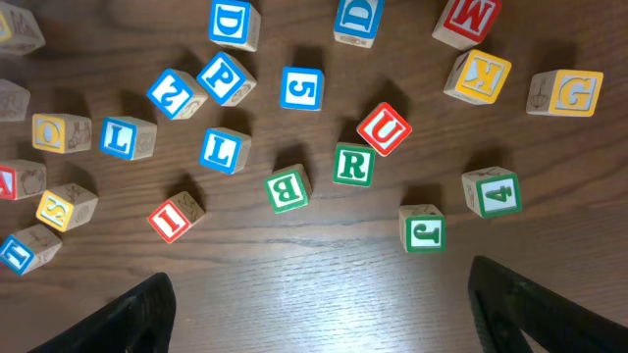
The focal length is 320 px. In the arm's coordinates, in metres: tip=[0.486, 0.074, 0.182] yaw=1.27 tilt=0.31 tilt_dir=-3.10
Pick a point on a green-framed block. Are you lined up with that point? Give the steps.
Green-framed block: pixel (354, 166)
Going straight down, the gripper lands at: (334, 185)
Error right in the picture ≈ 0.017 m
Error up in the picture ≈ 0.021 m
Picture right, in the arm's axes = (cos(yaw), sin(yaw)) = (cos(1.27), sin(1.27)) = (0.296, 0.955)
Picture up, in the arm's axes = (-sin(yaw), cos(yaw)) = (-0.955, 0.296)
Move = error right * picture right + error up * picture up = 0.017 * (0.296, 0.955) + 0.021 * (-0.955, 0.296) = (-0.015, 0.022) m
New position = tip + move = (0.486, 0.074) + (-0.015, 0.022) = (0.471, 0.096) m
Distance to move = sqrt((-0.015)^2 + 0.022^2) = 0.027 m
Lined up (within 0.02 m)? 0.027 >= 0.02, so no
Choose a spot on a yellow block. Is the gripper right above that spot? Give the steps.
Yellow block: pixel (55, 210)
Going straight down, the gripper lands at: (334, 185)
Error right in the picture ≈ -0.247 m
Error up in the picture ≈ -0.023 m
Picture right, in the arm's axes = (cos(yaw), sin(yaw)) = (cos(1.27), sin(1.27)) = (0.296, 0.955)
Picture up, in the arm's axes = (-sin(yaw), cos(yaw)) = (-0.955, 0.296)
Move = error right * picture right + error up * picture up = -0.247 * (0.296, 0.955) + (-0.023) * (-0.955, 0.296) = (-0.051, -0.243) m
New position = tip + move = (0.486, 0.074) + (-0.051, -0.243) = (0.435, -0.169) m
Distance to move = sqrt((-0.051)^2 + (-0.243)^2) = 0.248 m
Lined up (within 0.02 m)? 0.248 >= 0.02, so no
